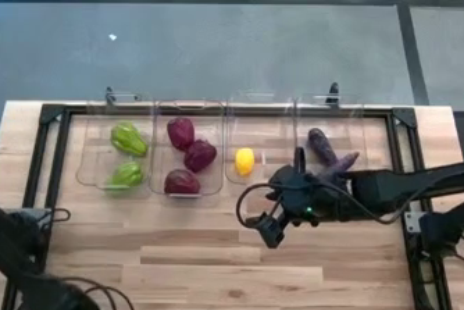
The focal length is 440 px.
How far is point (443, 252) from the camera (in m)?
0.915
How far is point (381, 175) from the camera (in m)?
0.712
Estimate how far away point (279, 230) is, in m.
0.802
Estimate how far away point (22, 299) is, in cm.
83.3
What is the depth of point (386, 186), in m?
0.703
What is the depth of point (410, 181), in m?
0.698
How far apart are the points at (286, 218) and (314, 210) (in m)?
0.118
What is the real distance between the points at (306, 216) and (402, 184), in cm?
17.3
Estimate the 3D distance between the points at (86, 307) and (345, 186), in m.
0.473
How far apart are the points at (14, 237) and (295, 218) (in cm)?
55.8
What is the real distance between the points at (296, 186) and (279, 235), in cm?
12.2
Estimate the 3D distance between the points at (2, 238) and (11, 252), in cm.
2.5
